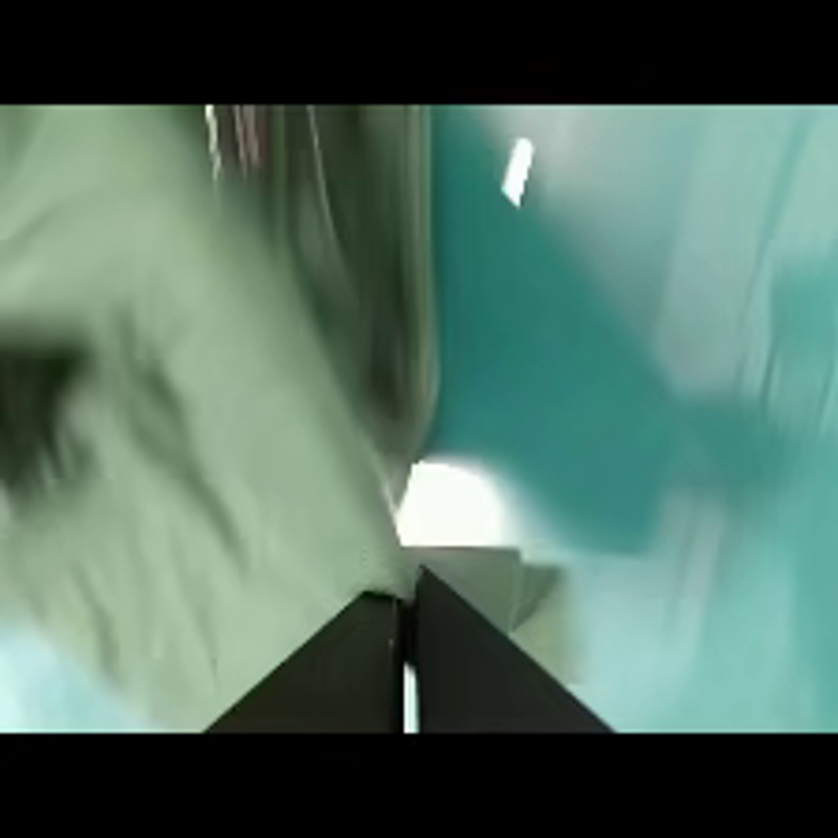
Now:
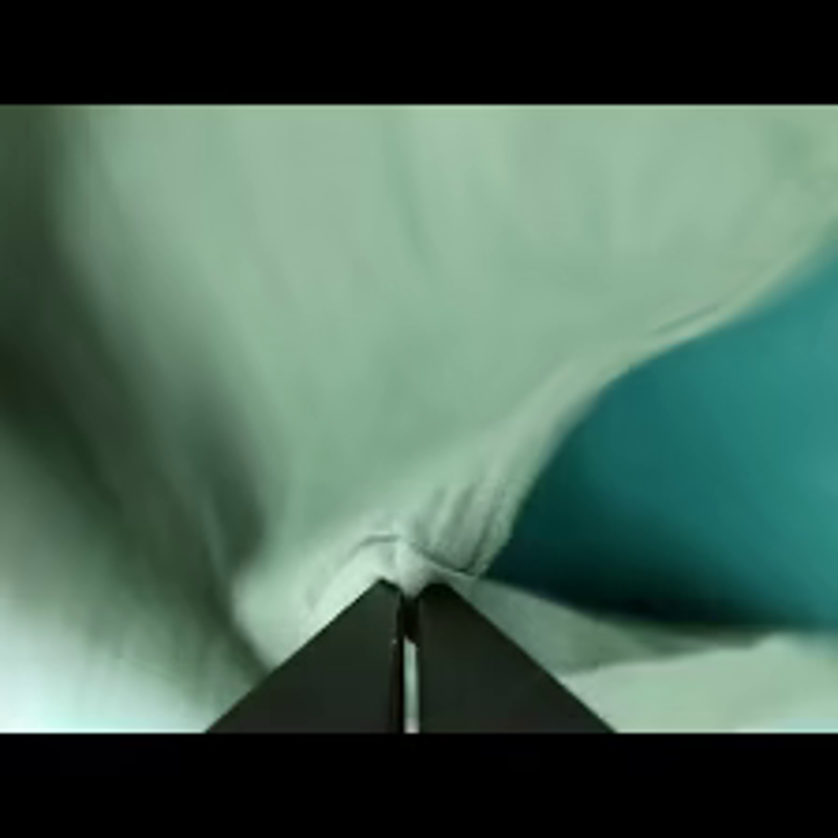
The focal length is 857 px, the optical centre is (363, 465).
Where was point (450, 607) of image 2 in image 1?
on the gripper
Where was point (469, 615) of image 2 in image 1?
on the gripper
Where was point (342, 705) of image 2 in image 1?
on the gripper
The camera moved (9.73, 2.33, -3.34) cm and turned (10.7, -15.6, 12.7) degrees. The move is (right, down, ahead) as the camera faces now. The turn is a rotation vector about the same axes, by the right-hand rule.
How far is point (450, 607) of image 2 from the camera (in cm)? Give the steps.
Match in image 1: it moves with the camera, so can't triangulate
Estimated depth ~ 14.7 cm
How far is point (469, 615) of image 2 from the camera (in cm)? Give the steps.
Match in image 1: it moves with the camera, so can't triangulate
Estimated depth ~ 14.3 cm
